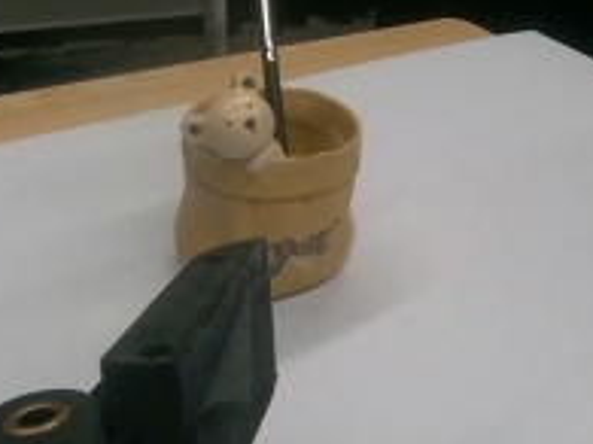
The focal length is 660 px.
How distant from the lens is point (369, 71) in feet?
1.793

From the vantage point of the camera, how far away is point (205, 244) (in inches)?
11.76

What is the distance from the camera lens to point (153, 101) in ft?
1.672

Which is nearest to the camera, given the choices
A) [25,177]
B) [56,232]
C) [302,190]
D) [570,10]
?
[302,190]

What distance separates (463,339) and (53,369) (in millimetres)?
176

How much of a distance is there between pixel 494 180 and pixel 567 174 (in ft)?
0.196

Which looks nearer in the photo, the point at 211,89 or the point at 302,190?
the point at 302,190

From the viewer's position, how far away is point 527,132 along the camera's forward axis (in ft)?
1.590

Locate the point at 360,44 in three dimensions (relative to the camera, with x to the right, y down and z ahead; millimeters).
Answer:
(64, -174, 650)

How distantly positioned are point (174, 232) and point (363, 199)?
12.1 centimetres

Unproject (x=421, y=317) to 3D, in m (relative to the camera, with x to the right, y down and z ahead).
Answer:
(0.061, 0.046, 0.312)

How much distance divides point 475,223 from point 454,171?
0.058 metres

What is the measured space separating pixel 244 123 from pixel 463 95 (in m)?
0.321

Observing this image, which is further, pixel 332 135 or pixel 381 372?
pixel 332 135

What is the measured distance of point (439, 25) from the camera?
726mm

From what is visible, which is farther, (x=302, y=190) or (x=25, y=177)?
(x=25, y=177)

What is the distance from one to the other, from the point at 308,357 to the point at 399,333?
0.151 ft

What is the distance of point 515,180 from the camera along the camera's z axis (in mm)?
425

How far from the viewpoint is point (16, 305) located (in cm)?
30.5

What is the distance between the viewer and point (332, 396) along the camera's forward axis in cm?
27.1

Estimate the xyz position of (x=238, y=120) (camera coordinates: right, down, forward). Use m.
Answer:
(-0.020, -0.038, 0.254)

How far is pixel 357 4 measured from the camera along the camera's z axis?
2.607 meters

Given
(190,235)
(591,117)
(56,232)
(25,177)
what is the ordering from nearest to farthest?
1. (190,235)
2. (56,232)
3. (25,177)
4. (591,117)
